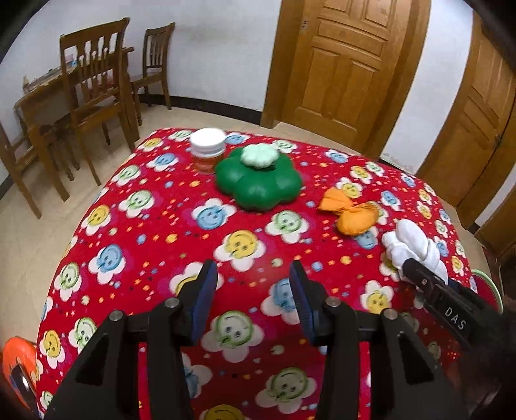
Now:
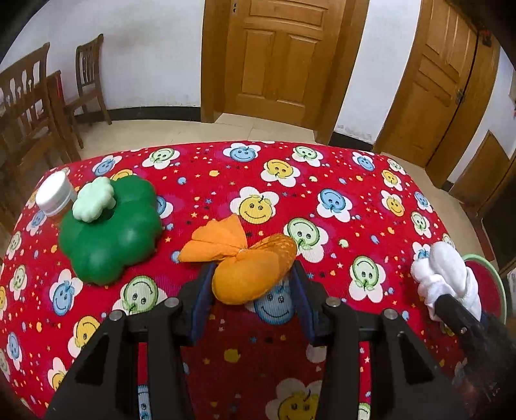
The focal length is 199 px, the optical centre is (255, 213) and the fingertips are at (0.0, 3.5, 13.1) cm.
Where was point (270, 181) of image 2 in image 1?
[356, 177]
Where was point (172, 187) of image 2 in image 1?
[298, 166]
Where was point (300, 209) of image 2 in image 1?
[373, 197]
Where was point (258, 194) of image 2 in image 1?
[350, 183]
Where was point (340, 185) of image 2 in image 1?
[393, 190]
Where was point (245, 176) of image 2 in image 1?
[342, 171]
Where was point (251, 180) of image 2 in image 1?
[345, 174]
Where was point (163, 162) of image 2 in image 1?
[286, 149]
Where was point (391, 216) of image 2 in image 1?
[422, 217]
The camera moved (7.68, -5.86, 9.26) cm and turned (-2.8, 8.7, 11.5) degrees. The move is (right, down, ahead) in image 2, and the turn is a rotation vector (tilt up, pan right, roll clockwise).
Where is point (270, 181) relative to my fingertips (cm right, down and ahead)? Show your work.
In image 1: (356, 177)
Lens distortion: too large to triangulate
Estimated depth ≈ 17.8 cm
Right of the camera = (x - centre x) · depth / focal length = (270 - 255) · 17.8 / 199 = 1.3 cm
Down from the camera = (y - centre y) · depth / focal length = (181 - 213) · 17.8 / 199 = -2.9 cm
Offset = (right, down, depth) - fingertips = (1.3, -2.9, 17.8) - (0.0, 3.5, 13.1) = (1.3, -6.4, 4.7) cm
Between the fingers? no
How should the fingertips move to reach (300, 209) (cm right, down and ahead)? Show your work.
In image 1: (373, 197)
Lens distortion: too large to triangulate
Estimated depth ≈ 16.2 cm
Right of the camera = (x - centre x) · depth / focal length = (300 - 255) · 16.2 / 199 = 3.7 cm
Down from the camera = (y - centre y) · depth / focal length = (209 - 213) · 16.2 / 199 = -0.3 cm
Offset = (right, down, depth) - fingertips = (3.7, -0.3, 16.2) - (0.0, 3.5, 13.1) = (3.7, -3.8, 3.1) cm
Between the fingers? no
